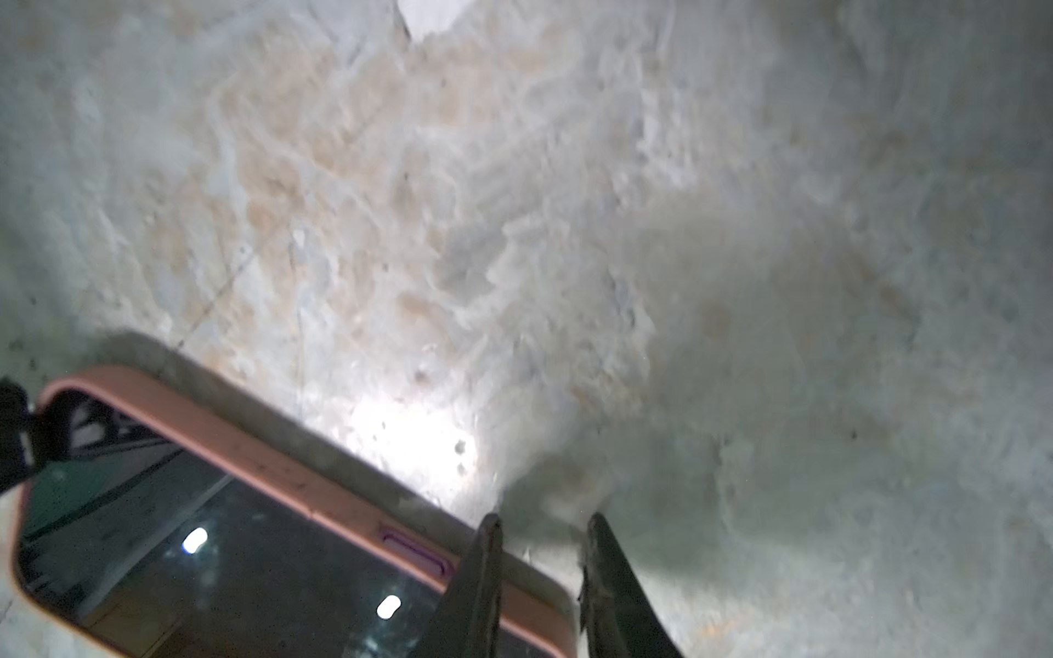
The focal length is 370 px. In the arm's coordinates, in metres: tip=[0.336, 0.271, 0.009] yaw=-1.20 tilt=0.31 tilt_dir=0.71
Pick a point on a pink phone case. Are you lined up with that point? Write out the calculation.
Pink phone case: pixel (256, 450)
Spot straight below the gripper: (538, 526)
Offset right in the image ≈ -0.074 m
Offset up in the image ≈ 0.019 m
Image right, in the arm's axes = (cos(yaw), sin(yaw)) = (cos(-1.20), sin(-1.20)) = (0.362, -0.932)
Image up, in the arm's axes = (-sin(yaw), cos(yaw)) = (0.932, 0.362)
Move = offset right × image right + offset up × image up = -0.074 × (0.362, -0.932) + 0.019 × (0.932, 0.362) = (-0.009, 0.076) m
New position = tip + move = (0.336, 0.271) + (-0.009, 0.076) = (0.327, 0.347) m
Length of the move = √((-0.009)² + 0.076²) = 0.077 m
Lined up (within 0.02 m)? 0.077 ≥ 0.02, so no
